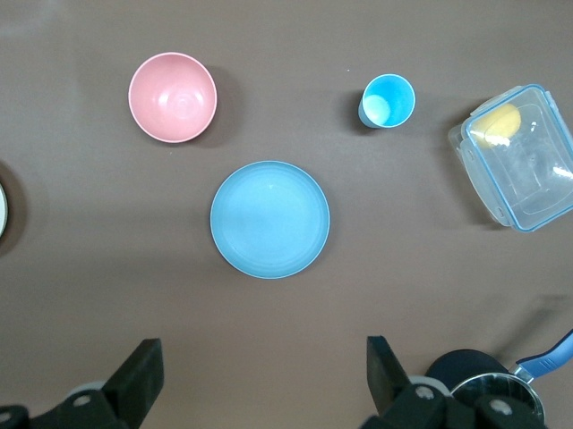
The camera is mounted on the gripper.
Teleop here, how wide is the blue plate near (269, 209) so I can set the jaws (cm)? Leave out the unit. 20.0
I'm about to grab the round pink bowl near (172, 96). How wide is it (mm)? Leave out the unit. 130
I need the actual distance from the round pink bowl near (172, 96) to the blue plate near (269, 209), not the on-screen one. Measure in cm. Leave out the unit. 24.6
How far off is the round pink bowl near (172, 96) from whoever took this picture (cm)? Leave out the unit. 56.4
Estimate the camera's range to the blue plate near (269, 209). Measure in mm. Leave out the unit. 597
